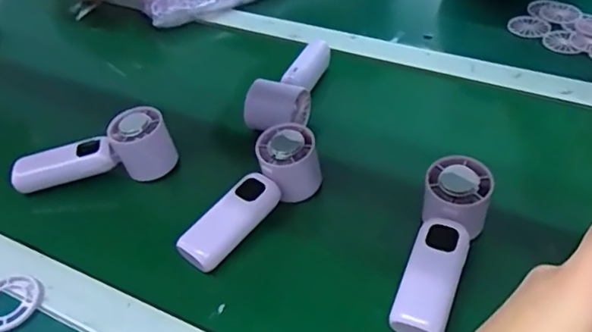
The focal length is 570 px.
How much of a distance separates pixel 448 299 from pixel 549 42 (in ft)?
1.408

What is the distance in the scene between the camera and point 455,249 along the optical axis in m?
0.446

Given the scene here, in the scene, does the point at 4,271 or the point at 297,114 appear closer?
the point at 4,271

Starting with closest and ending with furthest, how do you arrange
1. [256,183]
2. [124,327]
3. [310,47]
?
1. [124,327]
2. [256,183]
3. [310,47]

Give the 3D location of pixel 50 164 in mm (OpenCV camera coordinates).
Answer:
(-239, -1, 555)

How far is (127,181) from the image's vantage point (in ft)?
2.031

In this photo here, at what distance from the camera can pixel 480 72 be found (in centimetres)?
67.5

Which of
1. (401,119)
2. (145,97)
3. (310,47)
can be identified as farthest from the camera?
(145,97)

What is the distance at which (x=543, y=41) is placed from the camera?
2.349 ft

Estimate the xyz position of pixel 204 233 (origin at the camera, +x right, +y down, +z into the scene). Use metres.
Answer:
(-0.078, 0.058, 0.485)

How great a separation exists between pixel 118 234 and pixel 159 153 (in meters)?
0.135

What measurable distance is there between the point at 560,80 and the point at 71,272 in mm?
548

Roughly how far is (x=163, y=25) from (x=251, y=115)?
283 mm

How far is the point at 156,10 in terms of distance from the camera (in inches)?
31.51

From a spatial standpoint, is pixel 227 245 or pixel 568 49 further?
pixel 568 49

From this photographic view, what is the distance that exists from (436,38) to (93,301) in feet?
1.743

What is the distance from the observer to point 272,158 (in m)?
0.517

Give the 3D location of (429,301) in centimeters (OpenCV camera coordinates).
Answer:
(10.1, 10.2, 43.0)

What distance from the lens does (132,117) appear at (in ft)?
1.846

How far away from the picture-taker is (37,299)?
459mm

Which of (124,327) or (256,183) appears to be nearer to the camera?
(124,327)

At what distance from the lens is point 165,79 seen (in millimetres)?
900
